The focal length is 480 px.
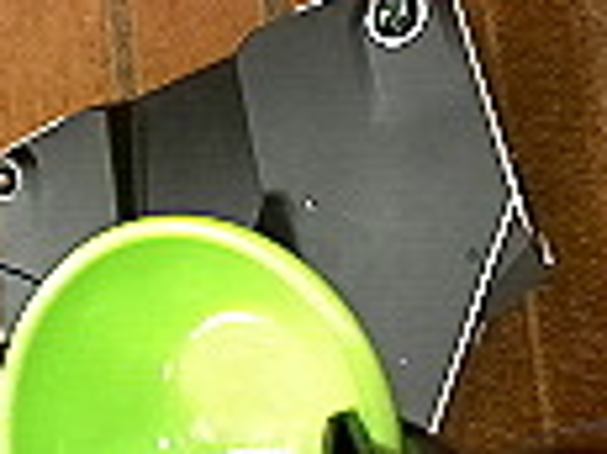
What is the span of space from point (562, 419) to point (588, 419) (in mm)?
31

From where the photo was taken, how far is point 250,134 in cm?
50.5

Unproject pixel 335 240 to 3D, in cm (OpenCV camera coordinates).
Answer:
(3.1, 1.3, 46.3)

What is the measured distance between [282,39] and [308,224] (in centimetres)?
19.3

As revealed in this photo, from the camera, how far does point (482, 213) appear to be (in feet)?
1.349

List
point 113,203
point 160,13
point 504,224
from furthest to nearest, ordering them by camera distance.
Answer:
1. point 160,13
2. point 113,203
3. point 504,224

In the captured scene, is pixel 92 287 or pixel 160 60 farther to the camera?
pixel 160 60

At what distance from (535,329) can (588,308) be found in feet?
0.232

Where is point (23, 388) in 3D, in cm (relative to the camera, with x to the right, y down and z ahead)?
(-8.6, 5.0, 14.6)

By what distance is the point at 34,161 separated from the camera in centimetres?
62.4

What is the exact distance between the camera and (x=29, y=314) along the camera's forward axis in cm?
15.4

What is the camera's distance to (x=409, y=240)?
0.435m

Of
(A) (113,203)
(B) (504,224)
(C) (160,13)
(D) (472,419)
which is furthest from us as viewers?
(C) (160,13)

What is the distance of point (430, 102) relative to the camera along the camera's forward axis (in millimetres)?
434

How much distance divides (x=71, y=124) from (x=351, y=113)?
1.218 ft

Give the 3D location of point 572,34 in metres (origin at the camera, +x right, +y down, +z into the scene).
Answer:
(0.356, -0.256, 0.634)

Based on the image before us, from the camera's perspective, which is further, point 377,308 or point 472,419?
point 472,419

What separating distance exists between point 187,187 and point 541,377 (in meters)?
0.534

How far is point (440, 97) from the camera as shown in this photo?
0.429 m

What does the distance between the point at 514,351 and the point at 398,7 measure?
0.486 m

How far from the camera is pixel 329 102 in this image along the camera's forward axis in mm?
467

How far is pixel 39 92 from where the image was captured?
97.3cm

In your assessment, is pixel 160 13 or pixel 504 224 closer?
pixel 504 224
